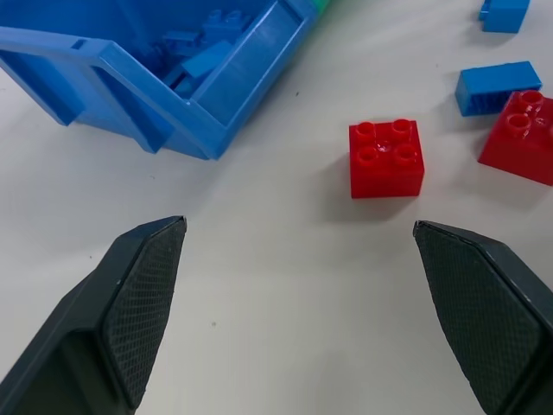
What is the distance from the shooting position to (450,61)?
0.203m

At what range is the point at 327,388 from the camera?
12.2 cm

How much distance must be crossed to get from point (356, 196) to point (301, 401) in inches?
3.61

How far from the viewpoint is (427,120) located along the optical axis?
18.3 centimetres

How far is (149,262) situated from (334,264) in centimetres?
9.3

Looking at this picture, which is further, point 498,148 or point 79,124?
point 79,124

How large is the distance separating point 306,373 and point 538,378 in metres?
0.083

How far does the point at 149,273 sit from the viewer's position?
2.90 inches

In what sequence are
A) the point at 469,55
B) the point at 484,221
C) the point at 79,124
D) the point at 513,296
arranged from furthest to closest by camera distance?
1. the point at 79,124
2. the point at 469,55
3. the point at 484,221
4. the point at 513,296

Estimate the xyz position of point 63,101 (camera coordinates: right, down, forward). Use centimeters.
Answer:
(-14.7, -7.4, 23.2)

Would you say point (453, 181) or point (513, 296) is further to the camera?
point (453, 181)

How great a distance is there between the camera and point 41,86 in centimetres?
22.3

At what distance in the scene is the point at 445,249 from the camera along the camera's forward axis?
3.42 inches

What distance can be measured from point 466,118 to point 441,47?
6.4cm

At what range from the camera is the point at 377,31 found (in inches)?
9.22

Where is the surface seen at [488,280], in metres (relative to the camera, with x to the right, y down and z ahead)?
(0.044, 0.015, 0.069)

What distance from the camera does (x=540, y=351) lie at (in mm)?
58

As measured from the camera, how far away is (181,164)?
212 millimetres

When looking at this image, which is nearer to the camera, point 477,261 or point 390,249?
point 477,261

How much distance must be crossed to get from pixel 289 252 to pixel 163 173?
102 mm

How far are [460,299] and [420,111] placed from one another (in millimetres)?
137

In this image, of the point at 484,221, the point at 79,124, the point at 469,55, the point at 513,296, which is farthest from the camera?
the point at 79,124

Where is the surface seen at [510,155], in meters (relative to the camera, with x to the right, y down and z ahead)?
(0.103, -0.024, 0.148)
